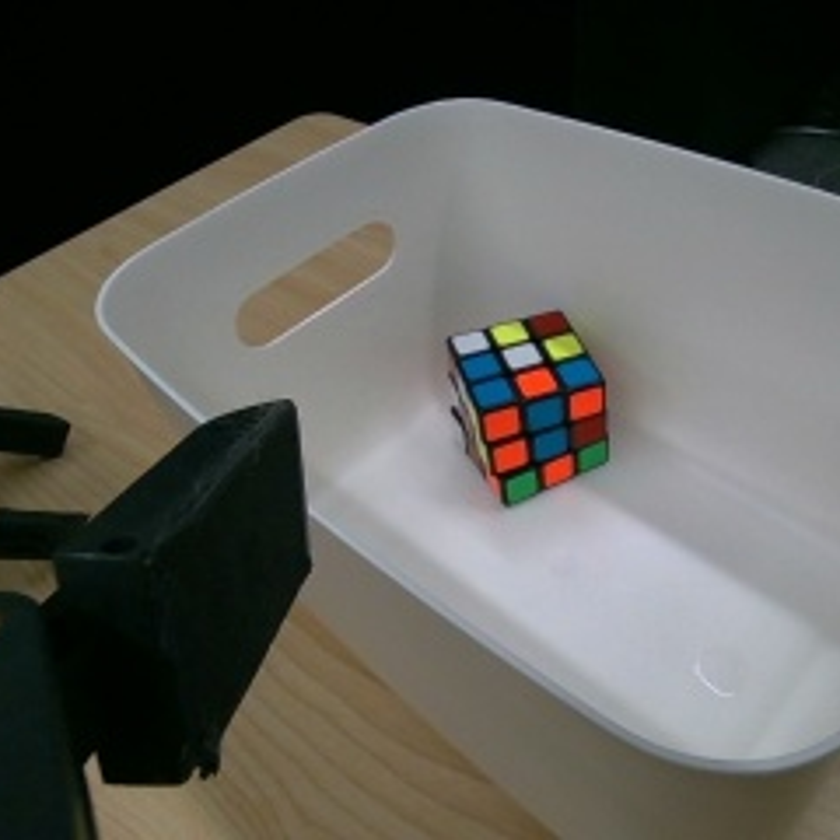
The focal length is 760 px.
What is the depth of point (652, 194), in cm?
29.3
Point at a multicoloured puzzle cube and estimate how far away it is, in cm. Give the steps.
Pixel: (526, 376)
Edges: (502, 322), (559, 480)
Apparent span = √((559 - 502)² + (480 - 322)²) = 168 px
Real span ≈ 7.6 cm
Distance = focal length · real span / apparent span = 760 · 7.6 / 168 = 34.4 cm
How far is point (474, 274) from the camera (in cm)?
37.1
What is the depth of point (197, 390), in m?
0.295
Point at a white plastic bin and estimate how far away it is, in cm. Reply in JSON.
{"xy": [638, 631], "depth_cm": 30.4}
